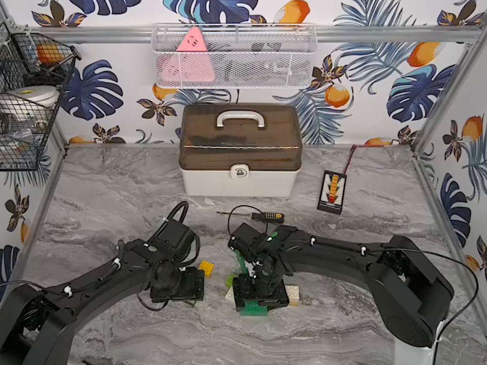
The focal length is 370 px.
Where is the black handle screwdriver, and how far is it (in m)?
(273, 217), 1.025 m
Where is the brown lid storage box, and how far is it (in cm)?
(227, 150), 95.3 cm
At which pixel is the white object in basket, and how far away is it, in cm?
(27, 99), 81.0 cm
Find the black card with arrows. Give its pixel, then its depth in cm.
(331, 198), 107.6 cm
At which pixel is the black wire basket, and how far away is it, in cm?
(4, 109), 82.0 cm
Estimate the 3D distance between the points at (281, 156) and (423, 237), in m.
0.448
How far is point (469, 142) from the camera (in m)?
1.020
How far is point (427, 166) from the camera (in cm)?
123.5
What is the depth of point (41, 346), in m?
0.432
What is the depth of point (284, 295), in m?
0.812
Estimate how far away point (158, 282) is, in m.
0.662
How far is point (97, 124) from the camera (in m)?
1.219
